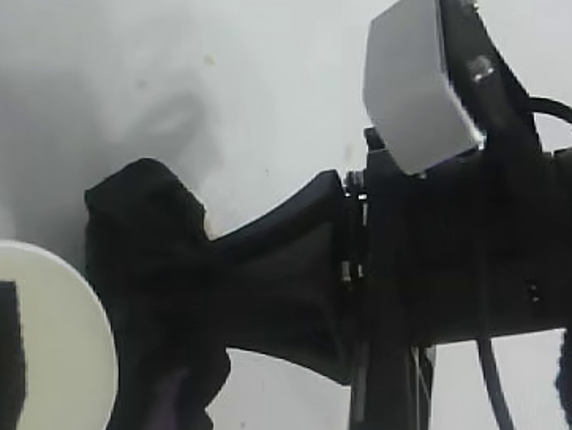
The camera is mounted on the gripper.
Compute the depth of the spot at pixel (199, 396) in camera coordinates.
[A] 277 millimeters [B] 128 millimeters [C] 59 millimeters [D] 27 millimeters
[A]
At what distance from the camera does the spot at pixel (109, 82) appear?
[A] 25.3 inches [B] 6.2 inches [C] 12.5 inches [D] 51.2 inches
[C]
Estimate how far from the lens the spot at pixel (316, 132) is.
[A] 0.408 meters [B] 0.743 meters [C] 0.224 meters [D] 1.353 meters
[A]
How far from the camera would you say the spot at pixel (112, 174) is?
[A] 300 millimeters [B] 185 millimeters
[A]
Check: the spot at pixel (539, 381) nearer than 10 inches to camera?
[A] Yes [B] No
[B]
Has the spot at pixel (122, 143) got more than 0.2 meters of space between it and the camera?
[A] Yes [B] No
[A]
